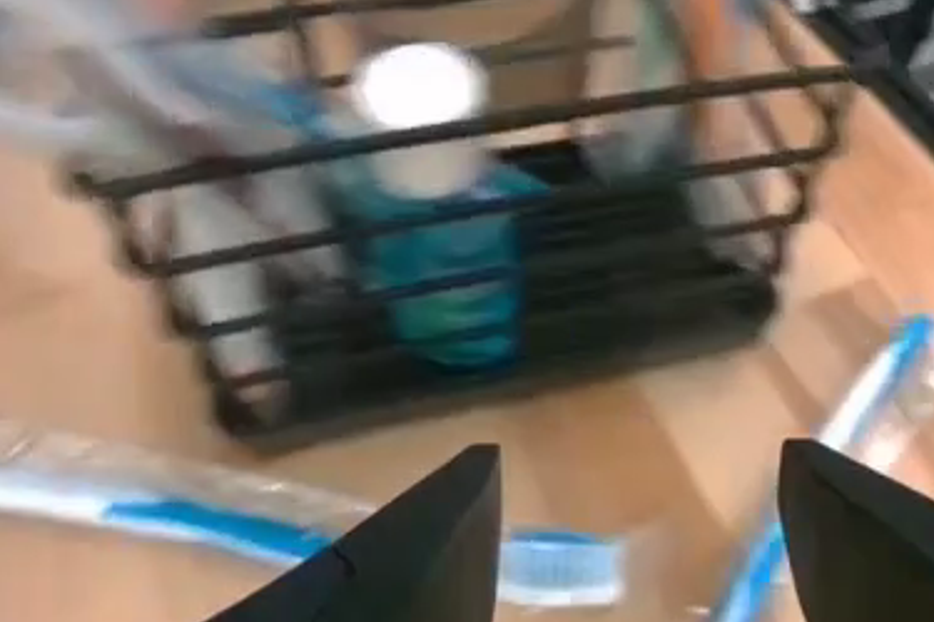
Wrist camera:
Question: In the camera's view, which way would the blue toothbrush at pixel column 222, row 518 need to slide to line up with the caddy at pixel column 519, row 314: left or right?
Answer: Right

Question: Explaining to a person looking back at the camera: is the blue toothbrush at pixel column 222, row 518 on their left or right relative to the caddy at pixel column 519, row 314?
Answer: Right

